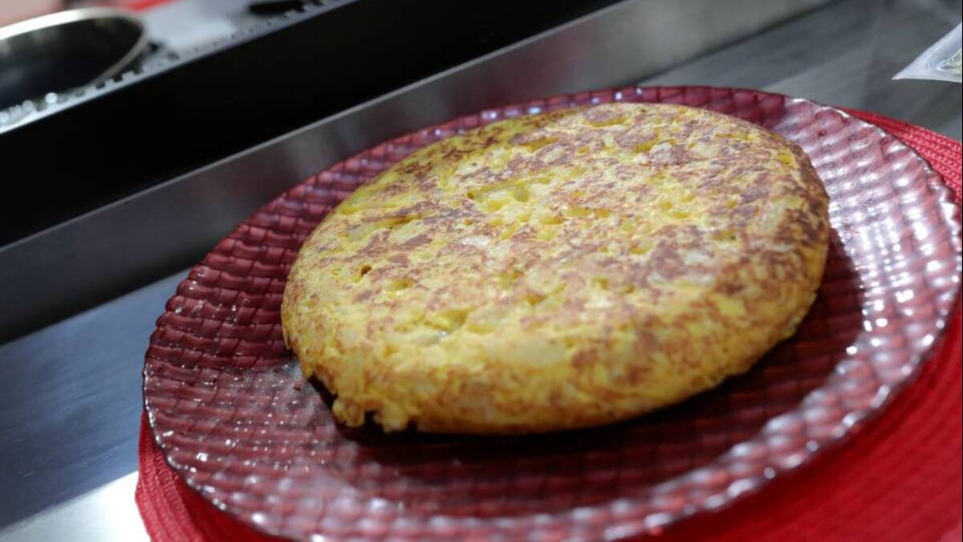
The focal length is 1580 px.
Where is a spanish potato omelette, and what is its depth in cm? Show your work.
Position in the image: (558, 270)
Endpoints: (285, 332), (824, 212)
Apparent size = √((824 - 285)² + (332 - 212)²) = 552 px
True size ≈ 21.5 cm
Depth = focal length · true size / apparent size = 1580 · 21.5 / 552 = 61.5 cm
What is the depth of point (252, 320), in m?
0.699
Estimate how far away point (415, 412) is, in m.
0.594
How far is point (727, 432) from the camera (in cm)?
56.9
